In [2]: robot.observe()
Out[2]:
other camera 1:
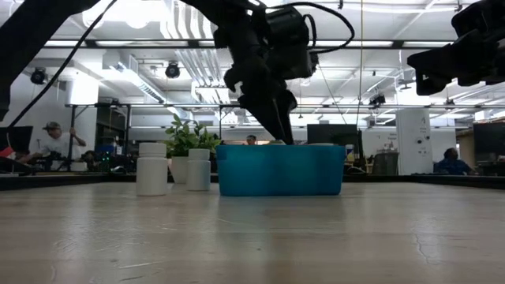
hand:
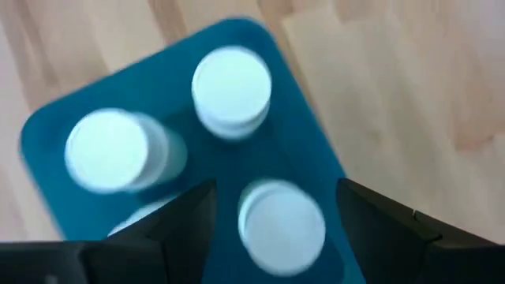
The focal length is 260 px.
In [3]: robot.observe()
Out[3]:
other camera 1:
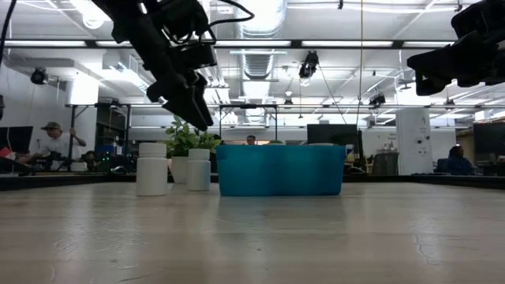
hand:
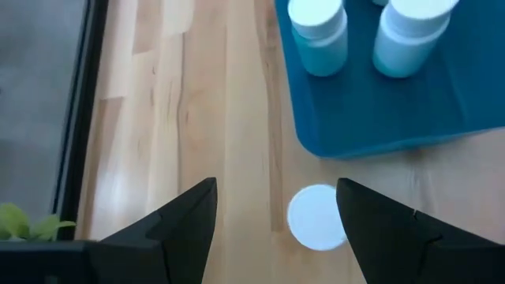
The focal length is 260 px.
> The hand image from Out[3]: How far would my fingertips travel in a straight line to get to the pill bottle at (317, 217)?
It's 4.6cm.
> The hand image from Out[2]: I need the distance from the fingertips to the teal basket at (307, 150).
About 8.3cm.
